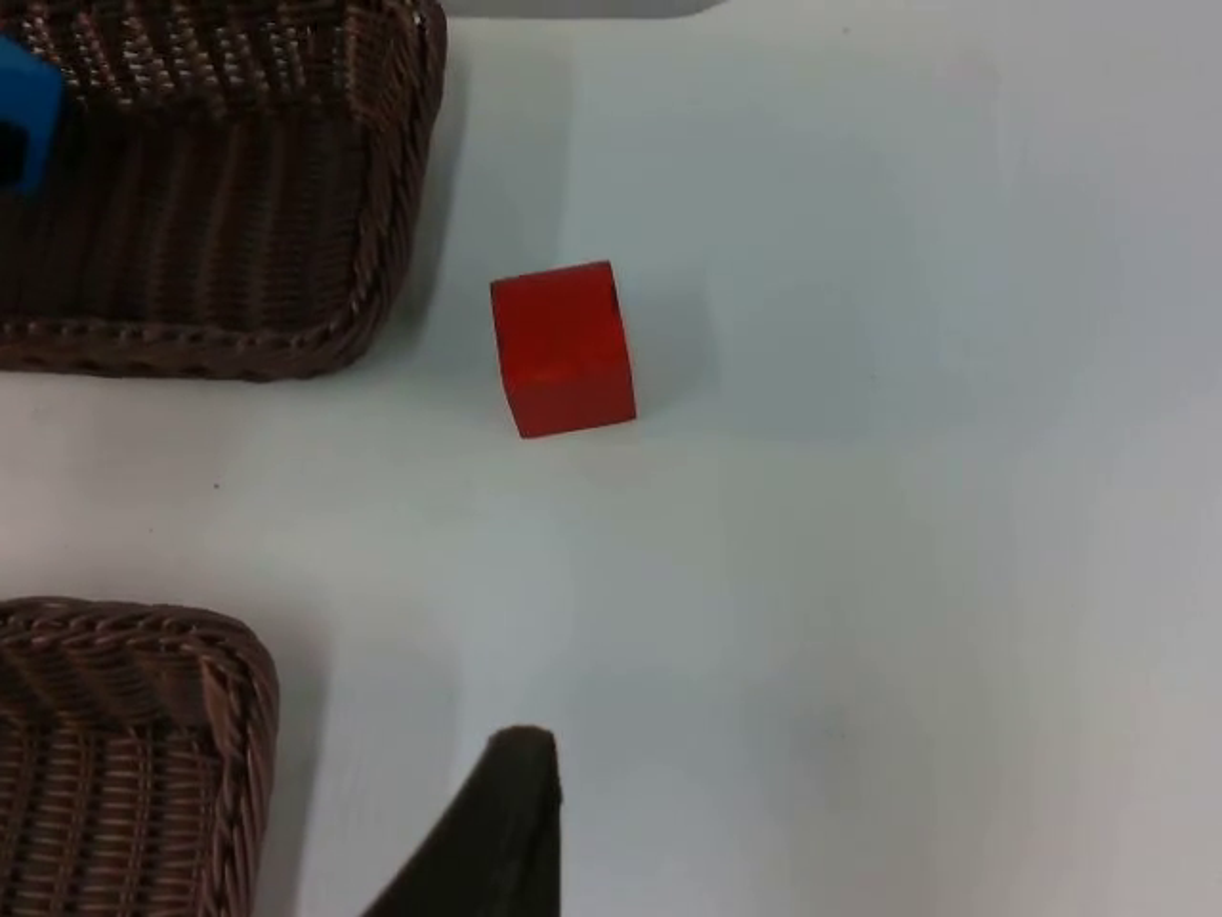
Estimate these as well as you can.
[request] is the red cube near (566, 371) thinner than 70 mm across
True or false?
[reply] true
